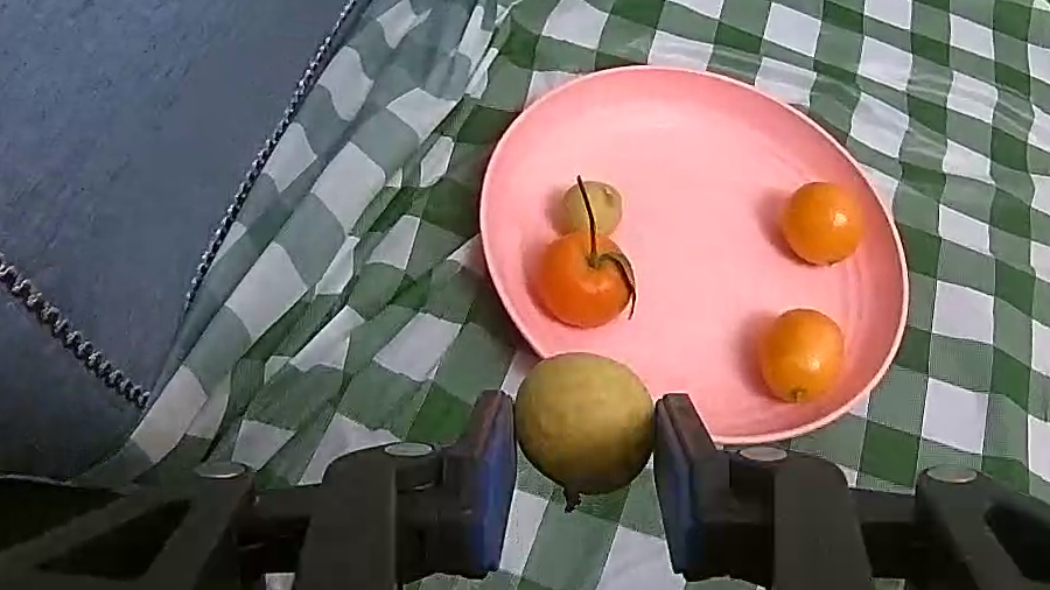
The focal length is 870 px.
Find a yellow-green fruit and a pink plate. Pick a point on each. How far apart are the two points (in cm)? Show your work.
Yellow-green fruit: pixel (582, 411), depth ≈ 13.0 cm
Pink plate: pixel (705, 157), depth ≈ 42.5 cm
Difference across the image ≈ 7.9 cm
Depth difference = 42.5 - 13.0 = 29.5 cm
Total distance = sqrt(difference across the image^2 + depth difference^2) = sqrt(7.9^2 + 29.5^2) = 30.5 cm
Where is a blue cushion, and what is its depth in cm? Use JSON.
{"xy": [89, 68], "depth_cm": 22.8}
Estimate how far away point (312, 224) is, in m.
0.316
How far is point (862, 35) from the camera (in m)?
0.515
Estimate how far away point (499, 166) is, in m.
0.375
